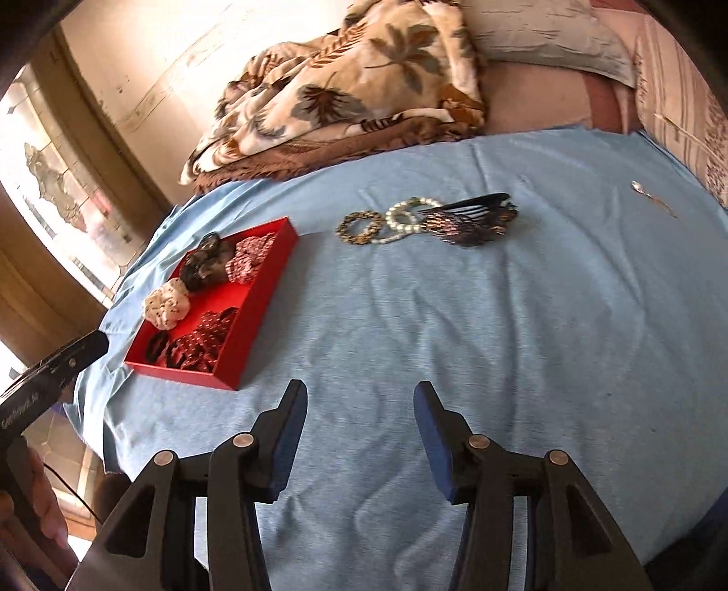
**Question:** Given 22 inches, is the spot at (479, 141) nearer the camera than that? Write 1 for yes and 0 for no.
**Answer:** 1

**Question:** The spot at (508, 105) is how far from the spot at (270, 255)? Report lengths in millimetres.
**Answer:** Roughly 521 millimetres.

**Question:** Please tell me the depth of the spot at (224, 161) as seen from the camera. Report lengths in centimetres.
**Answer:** About 55.8 centimetres.

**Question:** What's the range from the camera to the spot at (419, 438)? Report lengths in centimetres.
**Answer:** It's 16.8 centimetres away.

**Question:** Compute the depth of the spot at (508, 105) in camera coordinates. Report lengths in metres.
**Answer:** 0.369 metres or so.

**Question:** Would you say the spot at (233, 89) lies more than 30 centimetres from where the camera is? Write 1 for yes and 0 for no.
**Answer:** 1

